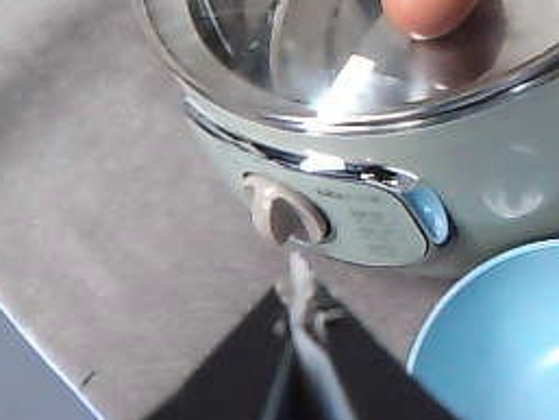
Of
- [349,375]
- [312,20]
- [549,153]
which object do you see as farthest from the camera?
[312,20]

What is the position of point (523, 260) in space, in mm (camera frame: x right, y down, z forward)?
(92, 19, 371)

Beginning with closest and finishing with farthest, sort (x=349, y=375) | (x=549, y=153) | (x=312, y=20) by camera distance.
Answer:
(x=349, y=375) < (x=549, y=153) < (x=312, y=20)

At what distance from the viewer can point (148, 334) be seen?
19.20 inches

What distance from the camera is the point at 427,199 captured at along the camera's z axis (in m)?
0.349

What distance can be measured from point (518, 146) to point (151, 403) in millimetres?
225

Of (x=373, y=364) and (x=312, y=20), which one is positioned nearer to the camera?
(x=373, y=364)

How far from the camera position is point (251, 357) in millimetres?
108

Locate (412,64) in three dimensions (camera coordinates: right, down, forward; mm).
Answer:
(63, -69, 457)

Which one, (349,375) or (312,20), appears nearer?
(349,375)

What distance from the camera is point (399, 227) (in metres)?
0.360

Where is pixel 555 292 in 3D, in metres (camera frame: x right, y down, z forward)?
(0.106, 0.032, 0.380)

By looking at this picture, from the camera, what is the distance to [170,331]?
48.3 cm

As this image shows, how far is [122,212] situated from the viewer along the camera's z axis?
0.531 m

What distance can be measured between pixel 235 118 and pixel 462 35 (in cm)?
14.8

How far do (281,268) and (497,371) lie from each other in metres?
0.126

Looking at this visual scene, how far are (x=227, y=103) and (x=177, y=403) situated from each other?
0.890ft

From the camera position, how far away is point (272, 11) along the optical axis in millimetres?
471

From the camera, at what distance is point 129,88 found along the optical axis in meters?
0.575

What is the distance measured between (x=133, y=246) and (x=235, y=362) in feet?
1.368

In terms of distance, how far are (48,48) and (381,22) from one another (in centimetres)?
23.7

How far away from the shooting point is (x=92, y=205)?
0.541 metres
